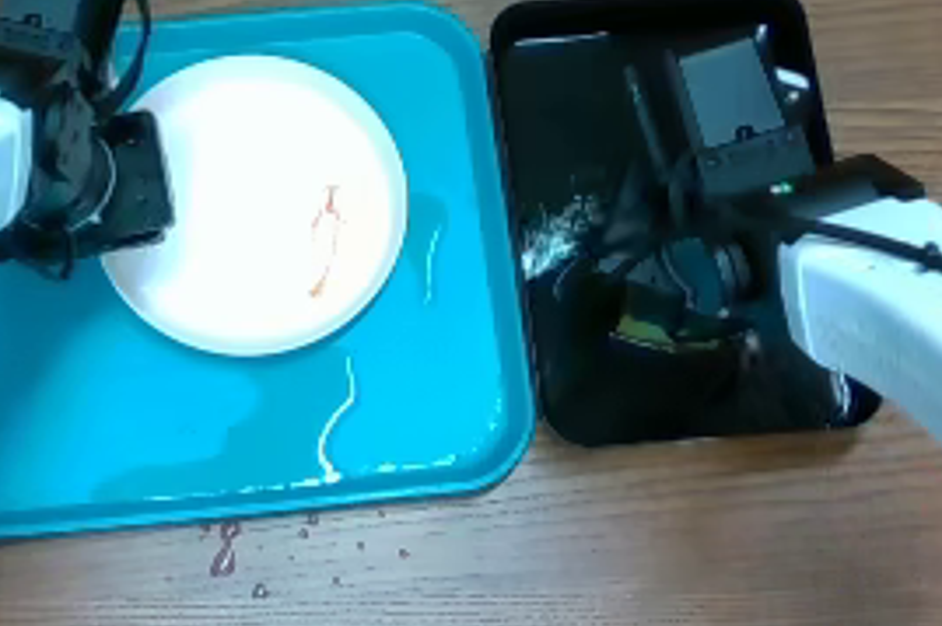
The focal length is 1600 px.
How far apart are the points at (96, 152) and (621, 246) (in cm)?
27.8
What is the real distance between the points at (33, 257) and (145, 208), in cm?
6.4
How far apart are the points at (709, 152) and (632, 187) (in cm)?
12.7
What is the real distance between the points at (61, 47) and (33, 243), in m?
0.146
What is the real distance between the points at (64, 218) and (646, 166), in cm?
30.2
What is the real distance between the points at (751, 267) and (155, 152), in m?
0.316
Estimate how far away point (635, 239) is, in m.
0.835
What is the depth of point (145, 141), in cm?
84.1
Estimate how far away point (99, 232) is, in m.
0.833
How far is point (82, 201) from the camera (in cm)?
78.8
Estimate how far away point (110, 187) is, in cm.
81.8
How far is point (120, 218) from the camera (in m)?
0.833
